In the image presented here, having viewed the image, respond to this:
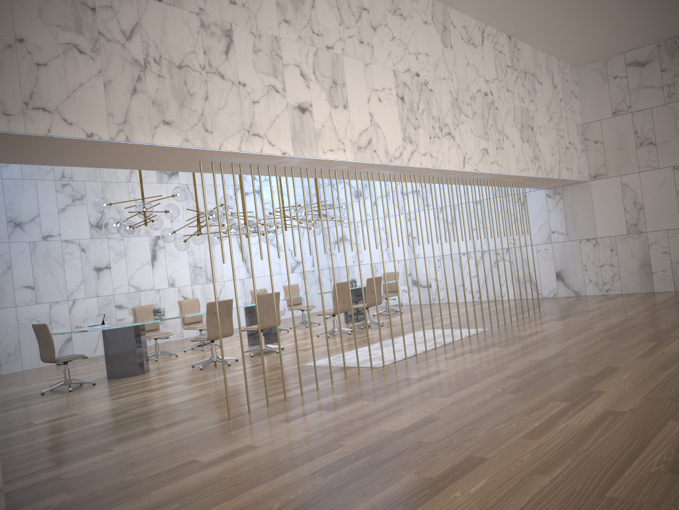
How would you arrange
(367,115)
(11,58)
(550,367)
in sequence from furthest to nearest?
1. (367,115)
2. (550,367)
3. (11,58)

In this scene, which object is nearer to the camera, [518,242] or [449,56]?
[449,56]

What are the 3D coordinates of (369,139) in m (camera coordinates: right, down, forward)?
(0.36, -1.40, 7.10)

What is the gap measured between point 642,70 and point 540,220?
146 inches

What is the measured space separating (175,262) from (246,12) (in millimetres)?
9202

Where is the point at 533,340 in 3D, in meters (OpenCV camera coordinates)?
(2.64, 1.16, 7.99)

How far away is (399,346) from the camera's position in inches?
341

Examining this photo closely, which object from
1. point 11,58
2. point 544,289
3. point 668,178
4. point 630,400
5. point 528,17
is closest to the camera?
point 11,58

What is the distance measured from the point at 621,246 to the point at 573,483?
10527mm

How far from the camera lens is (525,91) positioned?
35.2ft

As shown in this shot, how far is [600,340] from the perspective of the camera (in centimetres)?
739

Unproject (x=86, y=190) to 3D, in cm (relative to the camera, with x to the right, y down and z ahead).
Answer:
(-545, -139, 1266)

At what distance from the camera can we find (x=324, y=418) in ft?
17.0

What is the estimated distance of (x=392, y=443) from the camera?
167 inches

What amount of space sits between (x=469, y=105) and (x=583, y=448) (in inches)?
253

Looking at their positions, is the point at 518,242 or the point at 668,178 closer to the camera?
the point at 668,178

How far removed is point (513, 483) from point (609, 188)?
10800mm

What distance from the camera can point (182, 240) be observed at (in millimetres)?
10826

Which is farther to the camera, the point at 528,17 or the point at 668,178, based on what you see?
the point at 668,178

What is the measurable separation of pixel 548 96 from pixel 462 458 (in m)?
9.53

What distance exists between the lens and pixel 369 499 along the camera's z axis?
329cm

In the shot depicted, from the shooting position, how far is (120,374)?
8989 millimetres

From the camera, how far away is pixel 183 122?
5.13 metres
